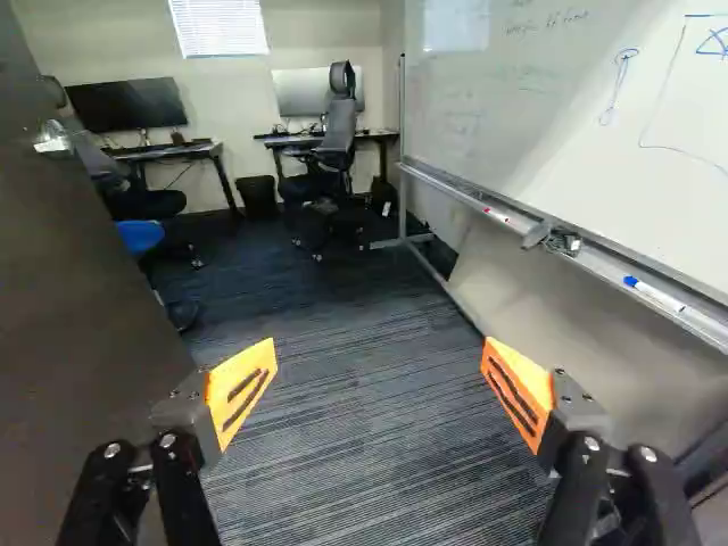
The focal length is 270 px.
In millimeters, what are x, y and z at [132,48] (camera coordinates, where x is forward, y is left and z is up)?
(2117, 1977, 1941)

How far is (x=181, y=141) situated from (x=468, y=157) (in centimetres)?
274.8

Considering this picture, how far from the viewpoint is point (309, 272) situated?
77.18 inches

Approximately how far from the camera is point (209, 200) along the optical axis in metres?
2.941

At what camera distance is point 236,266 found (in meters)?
2.070

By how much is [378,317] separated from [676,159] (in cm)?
125.0

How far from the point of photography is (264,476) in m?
0.887

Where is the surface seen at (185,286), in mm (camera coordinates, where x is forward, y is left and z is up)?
(1867, 1303, -10)

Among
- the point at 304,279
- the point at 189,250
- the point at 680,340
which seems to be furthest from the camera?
the point at 189,250

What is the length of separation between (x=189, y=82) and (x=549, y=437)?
132.75 inches

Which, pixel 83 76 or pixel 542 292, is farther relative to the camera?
pixel 83 76

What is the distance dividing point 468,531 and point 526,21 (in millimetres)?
1456

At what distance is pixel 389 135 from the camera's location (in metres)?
2.644

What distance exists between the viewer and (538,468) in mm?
871

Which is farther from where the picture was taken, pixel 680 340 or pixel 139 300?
pixel 139 300

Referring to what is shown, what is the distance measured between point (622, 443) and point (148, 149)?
3.632m

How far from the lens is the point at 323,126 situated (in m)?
2.814

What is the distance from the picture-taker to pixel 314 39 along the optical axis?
241.5cm

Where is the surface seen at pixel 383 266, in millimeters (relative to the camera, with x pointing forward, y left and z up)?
(1988, -74, 132)

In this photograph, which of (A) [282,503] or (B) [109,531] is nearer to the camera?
(B) [109,531]

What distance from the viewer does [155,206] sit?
5.700ft

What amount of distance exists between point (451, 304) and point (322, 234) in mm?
1418

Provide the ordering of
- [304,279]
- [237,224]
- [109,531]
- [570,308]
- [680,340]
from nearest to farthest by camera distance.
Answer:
[109,531] < [680,340] < [570,308] < [304,279] < [237,224]
